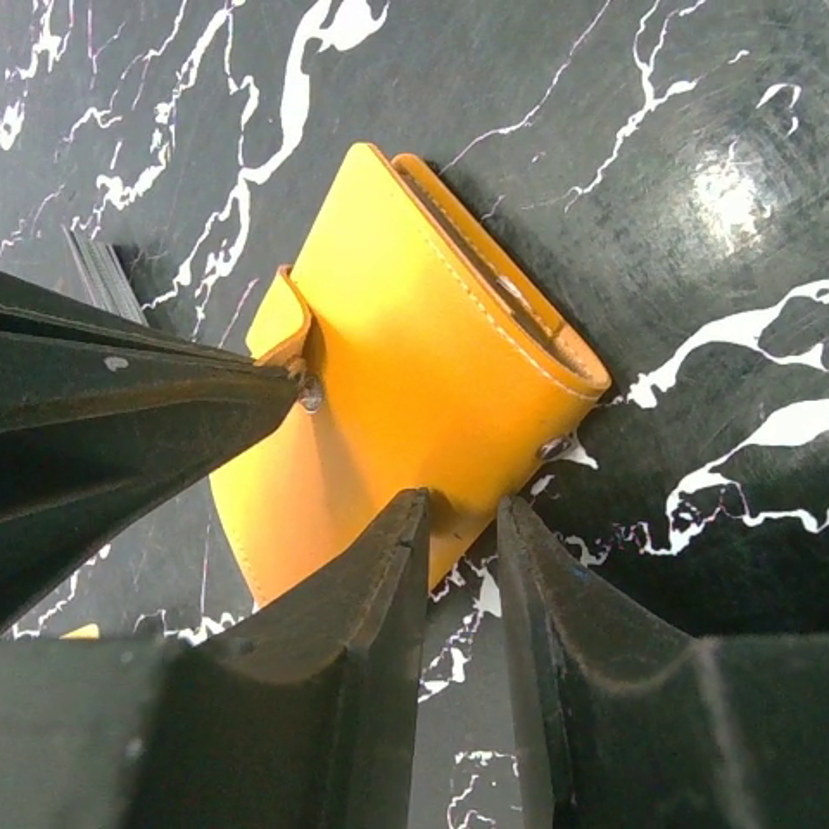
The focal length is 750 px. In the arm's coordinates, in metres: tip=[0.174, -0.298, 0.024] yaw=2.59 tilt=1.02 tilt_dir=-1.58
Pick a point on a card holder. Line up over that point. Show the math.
Card holder: pixel (441, 363)
Going straight down, the gripper lands at: (460, 510)
Offset right in the image ≈ 0.001 m
Offset up in the image ≈ 0.029 m
Image right, in the arm's axes = (cos(yaw), sin(yaw)) = (cos(2.59), sin(2.59)) = (-0.852, 0.524)
Image up, in the arm's axes = (-sin(yaw), cos(yaw)) = (-0.524, -0.852)
Move = offset right × image right + offset up × image up = 0.001 × (-0.852, 0.524) + 0.029 × (-0.524, -0.852) = (-0.016, -0.024) m
Goal = tip + move = (0.174, -0.298) + (-0.016, -0.024) = (0.158, -0.322) m
Distance to move = √((-0.016)² + (-0.024)²) = 0.029 m
Lined up already (within 0.02 m)? 0.029 ≥ 0.02, so no
